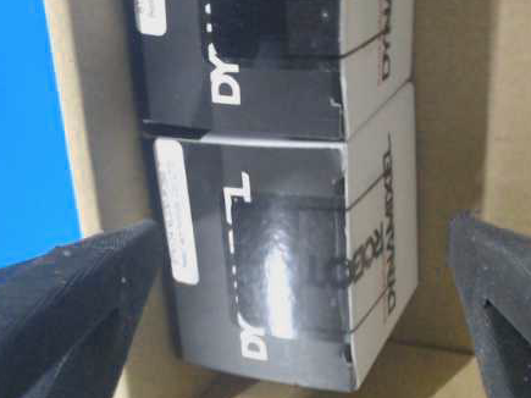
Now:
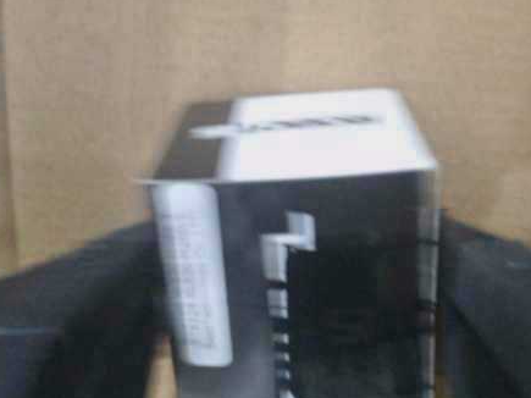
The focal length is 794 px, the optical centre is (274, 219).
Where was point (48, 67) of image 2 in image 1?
[530, 106]
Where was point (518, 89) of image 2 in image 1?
out of view
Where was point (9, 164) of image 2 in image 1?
[484, 193]
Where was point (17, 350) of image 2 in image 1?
on the gripper
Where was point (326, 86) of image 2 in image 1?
out of view
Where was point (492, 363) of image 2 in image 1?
on the gripper
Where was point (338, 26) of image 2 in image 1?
out of view
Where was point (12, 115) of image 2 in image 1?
[492, 150]
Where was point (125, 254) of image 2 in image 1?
on the gripper
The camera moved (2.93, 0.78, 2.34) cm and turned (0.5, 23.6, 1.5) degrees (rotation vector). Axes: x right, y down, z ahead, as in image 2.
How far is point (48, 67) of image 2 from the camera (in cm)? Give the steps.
Match in image 1: (530, 106)
Lens distortion: small
Corrected for the turn = (530, 106) rotated by (-0.5, -23.6, -1.5) degrees = (191, 116)
Parallax in x = 191 - 48 = 143 px
Pixels from centre = 191 - 274 = -83 px
Depth = (focal length · move right - pixels from centre · move ahead) / parallax = (794 · 2.93 - (-83) · 2.34) / 143 = (2326.42 - (-194.22)) / 143 = 2520.64 / 143 = 17.6 cm
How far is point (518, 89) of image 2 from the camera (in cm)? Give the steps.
Match in image 1: out of view, so can't triangulate
Estimated depth ≈ 17.2 cm
